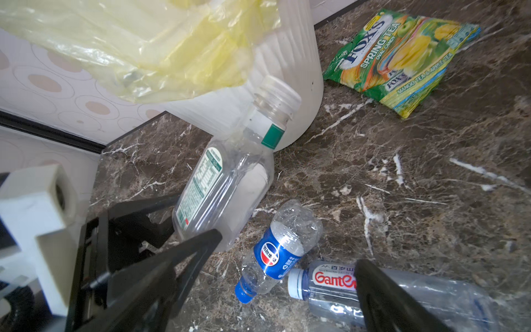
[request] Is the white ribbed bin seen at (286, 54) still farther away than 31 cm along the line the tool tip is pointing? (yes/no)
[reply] no
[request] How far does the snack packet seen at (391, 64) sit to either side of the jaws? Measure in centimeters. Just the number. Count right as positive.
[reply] +18
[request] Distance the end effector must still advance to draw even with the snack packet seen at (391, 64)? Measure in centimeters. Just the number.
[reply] 23
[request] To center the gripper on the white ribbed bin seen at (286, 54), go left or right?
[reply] right
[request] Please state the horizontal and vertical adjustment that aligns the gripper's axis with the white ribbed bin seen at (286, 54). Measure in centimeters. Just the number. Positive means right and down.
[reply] +3, -10
